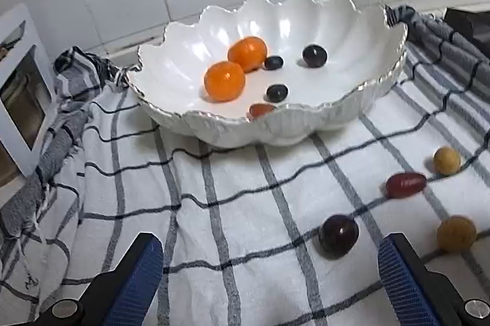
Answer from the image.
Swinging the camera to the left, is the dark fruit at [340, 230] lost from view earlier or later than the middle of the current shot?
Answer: Earlier
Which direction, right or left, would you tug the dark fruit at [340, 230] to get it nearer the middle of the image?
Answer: Left
